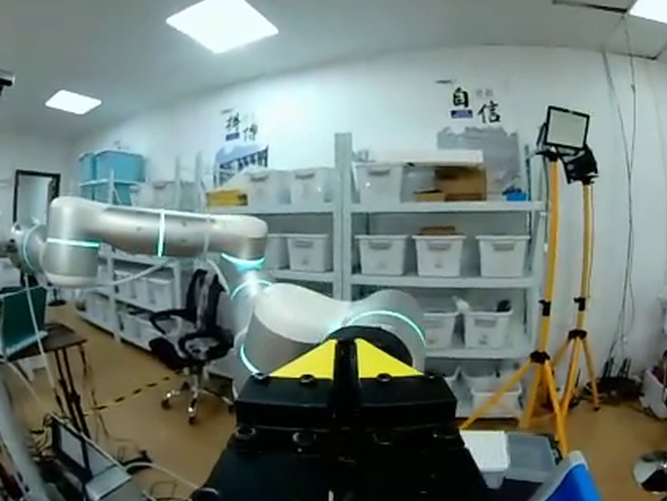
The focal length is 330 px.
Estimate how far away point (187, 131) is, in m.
3.078
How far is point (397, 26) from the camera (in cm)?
204.2
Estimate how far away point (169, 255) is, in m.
0.629
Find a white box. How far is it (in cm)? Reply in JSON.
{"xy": [381, 252], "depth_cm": 187.1}
